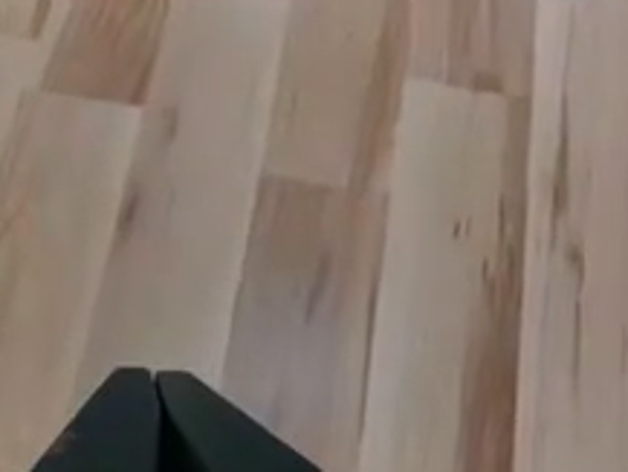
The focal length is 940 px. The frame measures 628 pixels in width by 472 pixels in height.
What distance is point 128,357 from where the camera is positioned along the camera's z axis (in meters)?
0.293

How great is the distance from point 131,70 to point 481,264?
139 millimetres

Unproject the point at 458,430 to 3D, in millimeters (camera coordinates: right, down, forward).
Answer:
(42, 59, 302)

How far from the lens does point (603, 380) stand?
31.7 centimetres

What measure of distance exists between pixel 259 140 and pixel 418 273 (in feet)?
0.233

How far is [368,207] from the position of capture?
331 millimetres

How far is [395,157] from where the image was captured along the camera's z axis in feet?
1.122

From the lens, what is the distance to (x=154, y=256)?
31.0 cm

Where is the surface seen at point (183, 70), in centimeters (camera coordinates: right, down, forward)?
(-4.8, -6.1, 34.5)

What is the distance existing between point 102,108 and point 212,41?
5.0 cm

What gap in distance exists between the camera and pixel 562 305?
1.071ft

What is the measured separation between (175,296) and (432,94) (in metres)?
0.122

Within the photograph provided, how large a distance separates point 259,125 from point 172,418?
25.7cm

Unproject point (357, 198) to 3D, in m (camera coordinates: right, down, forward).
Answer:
(0.013, -0.013, 0.333)

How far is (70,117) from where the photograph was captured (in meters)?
0.329

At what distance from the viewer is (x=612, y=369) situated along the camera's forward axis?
0.319 m

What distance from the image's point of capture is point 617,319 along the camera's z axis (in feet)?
1.072

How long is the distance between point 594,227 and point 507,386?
0.217 feet

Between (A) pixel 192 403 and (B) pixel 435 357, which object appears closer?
(A) pixel 192 403
